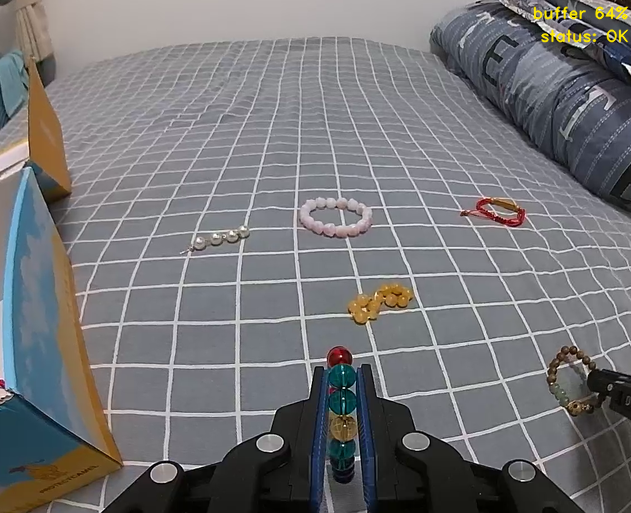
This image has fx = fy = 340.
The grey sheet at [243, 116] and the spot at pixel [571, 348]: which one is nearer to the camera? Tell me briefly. The nearer one is the spot at pixel [571, 348].
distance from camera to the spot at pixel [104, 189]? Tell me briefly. The camera is 16 inches from the spot at pixel [104, 189].
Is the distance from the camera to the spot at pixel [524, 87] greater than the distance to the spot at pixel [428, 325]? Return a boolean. true
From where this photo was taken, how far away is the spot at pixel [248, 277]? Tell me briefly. The depth is 11 inches.
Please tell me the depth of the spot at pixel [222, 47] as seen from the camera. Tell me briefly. I'd estimate 37 inches.
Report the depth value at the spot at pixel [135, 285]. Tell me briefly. Roughly 11 inches from the viewpoint.
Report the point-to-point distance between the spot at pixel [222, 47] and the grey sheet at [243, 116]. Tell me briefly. I get 22 inches.
